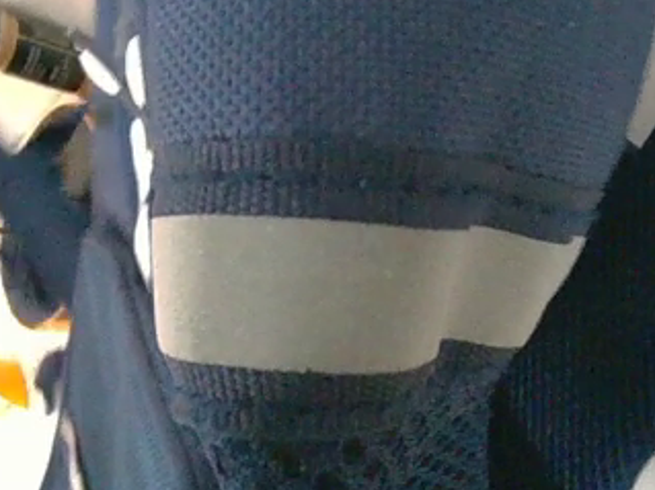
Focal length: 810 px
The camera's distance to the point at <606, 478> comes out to 17.4 cm.
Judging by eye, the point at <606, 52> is 7.0 cm from the camera.
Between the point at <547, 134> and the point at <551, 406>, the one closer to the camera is the point at <547, 134>.
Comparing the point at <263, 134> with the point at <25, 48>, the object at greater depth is the point at <25, 48>.
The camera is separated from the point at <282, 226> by 6.0 cm.
